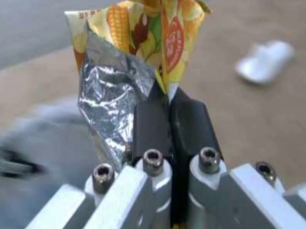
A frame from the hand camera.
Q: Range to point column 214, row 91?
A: 0.858 m.
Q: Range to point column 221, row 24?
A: 1.139 m.
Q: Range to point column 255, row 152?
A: 0.693 m.
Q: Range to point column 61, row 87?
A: 0.914 m.
